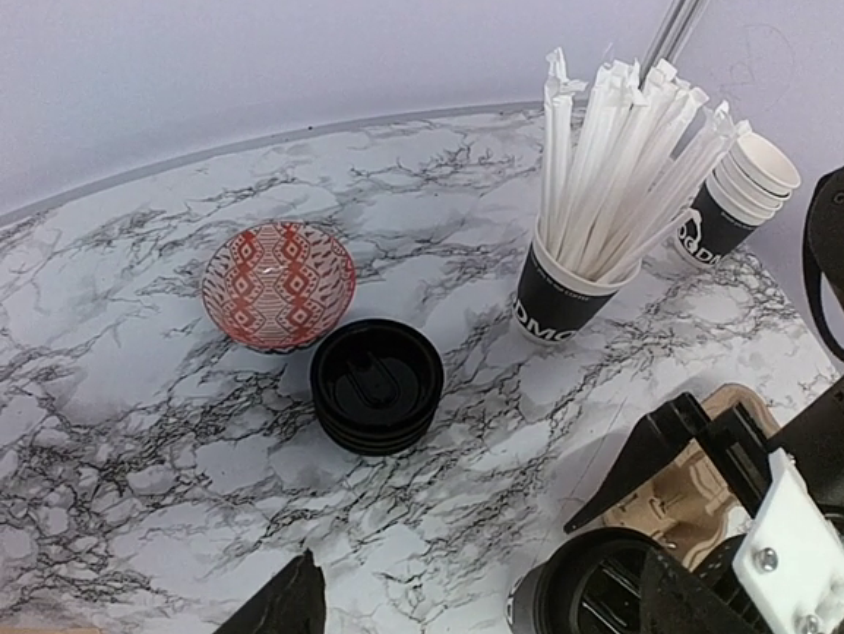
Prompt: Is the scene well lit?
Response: Yes, the scene is lit brightly enough to see the objects clearly.

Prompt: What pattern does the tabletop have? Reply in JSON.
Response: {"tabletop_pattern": "marble veining"}

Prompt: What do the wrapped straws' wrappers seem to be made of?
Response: The wrappers seem to be made of thin white paper.

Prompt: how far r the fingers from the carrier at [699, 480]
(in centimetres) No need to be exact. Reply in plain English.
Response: Straight-line range from the fingertips to the carrier at [699, 480]: 32 centimeters.

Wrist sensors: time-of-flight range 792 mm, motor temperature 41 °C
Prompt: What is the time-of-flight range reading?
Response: The time-of-flight range reading is 792 mm.

